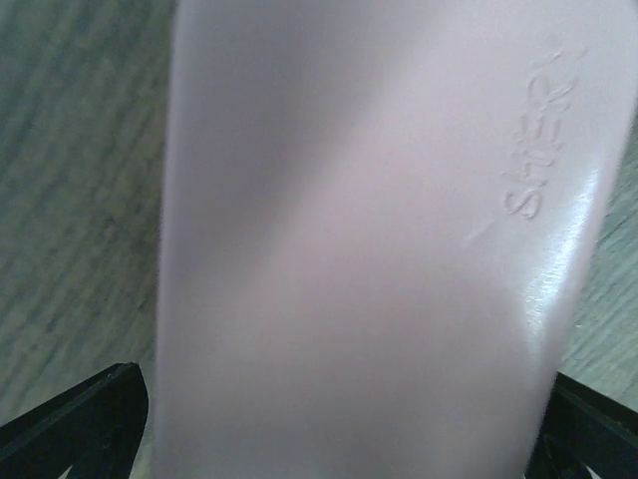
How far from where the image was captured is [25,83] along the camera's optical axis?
92mm

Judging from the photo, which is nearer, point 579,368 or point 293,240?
point 293,240

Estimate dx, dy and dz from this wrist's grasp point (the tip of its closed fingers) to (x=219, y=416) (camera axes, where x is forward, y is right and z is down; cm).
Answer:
(-2.3, -2.0, -0.3)

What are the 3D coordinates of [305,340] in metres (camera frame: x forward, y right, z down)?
(0.067, -0.003, 0.017)

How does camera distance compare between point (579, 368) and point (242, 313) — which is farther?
point (579, 368)

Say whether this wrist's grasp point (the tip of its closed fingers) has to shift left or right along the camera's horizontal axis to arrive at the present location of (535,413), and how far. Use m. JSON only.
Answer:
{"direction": "right", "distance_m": 0.036}

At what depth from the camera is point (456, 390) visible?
0.067 m

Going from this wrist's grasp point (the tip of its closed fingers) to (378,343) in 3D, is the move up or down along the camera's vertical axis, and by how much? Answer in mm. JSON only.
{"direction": "up", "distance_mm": 18}

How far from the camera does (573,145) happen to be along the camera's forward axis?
5.6 cm

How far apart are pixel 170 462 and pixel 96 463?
1.7cm

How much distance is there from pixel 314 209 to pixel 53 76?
76 millimetres

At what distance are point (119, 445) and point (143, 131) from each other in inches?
2.79

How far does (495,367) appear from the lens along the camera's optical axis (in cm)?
6.5

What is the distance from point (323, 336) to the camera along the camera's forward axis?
6.7cm

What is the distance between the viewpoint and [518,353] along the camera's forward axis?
64 mm

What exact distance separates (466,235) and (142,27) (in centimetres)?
8.3

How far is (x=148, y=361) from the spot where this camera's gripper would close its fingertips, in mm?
49

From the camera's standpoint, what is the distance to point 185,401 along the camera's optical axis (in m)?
0.072

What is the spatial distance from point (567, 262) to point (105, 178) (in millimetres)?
100

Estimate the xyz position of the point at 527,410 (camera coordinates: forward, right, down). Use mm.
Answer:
(66, 35, 29)

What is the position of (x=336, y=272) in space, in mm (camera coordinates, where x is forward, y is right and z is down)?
(65, 2, 5)

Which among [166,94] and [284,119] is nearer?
[284,119]

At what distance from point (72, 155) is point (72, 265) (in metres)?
0.028

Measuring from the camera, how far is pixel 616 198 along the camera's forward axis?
0.283 feet

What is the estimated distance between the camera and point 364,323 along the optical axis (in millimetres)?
66
